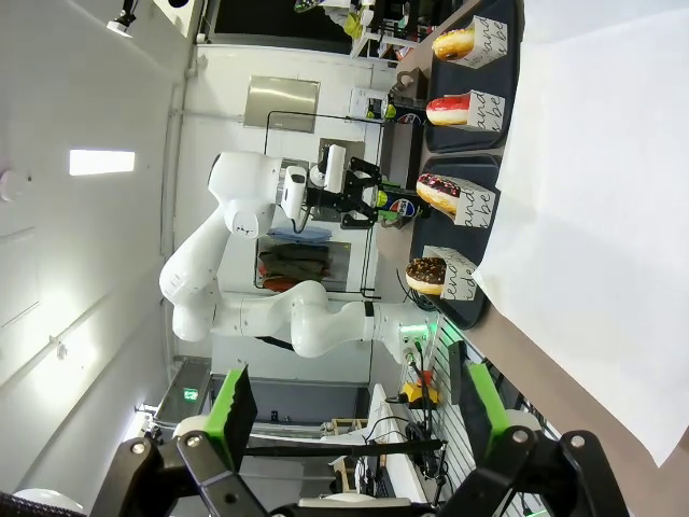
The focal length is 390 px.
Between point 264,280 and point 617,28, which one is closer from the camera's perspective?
point 617,28

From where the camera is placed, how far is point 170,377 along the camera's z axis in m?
4.466

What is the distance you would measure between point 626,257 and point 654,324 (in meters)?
0.063

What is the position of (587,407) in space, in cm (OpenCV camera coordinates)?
(23.2, 13.6, 30.6)

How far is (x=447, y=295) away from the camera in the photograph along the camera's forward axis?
54.8cm

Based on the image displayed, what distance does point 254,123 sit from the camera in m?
3.931

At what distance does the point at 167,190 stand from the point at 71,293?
1873 mm

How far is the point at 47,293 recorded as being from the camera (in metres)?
2.044

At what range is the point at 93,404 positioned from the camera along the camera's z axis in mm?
2626

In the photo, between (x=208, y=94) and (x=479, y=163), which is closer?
(x=479, y=163)

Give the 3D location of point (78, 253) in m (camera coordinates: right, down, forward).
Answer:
(-1.971, -0.092, 2.403)

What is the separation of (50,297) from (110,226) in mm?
939

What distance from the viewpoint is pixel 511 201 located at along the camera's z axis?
0.407m

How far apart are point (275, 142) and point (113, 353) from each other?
2674mm

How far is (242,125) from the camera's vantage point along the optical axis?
393.3 centimetres

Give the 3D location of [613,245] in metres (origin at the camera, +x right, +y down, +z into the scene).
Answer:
(0.231, -0.018, 0.280)

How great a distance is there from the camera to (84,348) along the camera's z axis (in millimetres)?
2503

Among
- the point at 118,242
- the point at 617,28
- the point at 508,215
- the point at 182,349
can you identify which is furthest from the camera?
the point at 182,349

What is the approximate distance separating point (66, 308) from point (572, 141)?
2969 mm

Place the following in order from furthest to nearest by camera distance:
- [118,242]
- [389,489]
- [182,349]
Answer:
[182,349] > [118,242] > [389,489]

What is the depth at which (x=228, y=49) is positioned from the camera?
3675 millimetres

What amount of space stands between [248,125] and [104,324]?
8.187ft

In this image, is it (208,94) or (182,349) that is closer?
(208,94)
